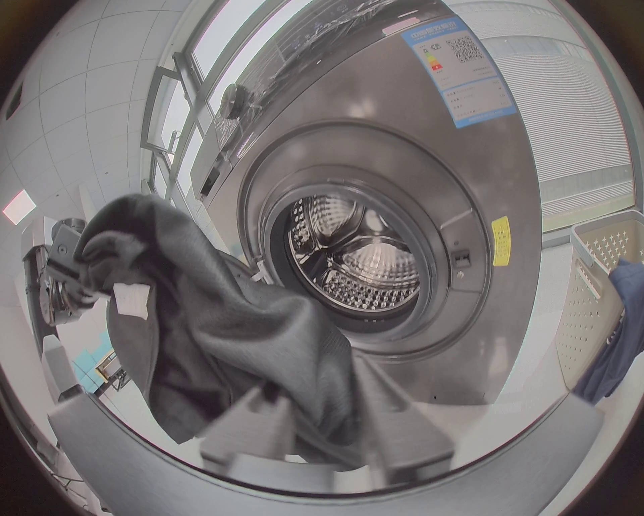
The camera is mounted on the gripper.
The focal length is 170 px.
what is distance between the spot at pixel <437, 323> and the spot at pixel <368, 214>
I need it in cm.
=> Roughly 35.4cm in a straight line.
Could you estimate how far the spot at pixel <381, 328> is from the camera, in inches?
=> It's roughly 12.7in from the lens.
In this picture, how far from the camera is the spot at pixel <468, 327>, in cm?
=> Estimated at 19.5cm.
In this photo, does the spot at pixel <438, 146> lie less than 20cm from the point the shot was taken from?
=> Yep
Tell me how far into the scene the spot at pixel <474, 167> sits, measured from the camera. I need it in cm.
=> Approximately 11.7cm.
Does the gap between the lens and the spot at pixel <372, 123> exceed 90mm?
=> Yep
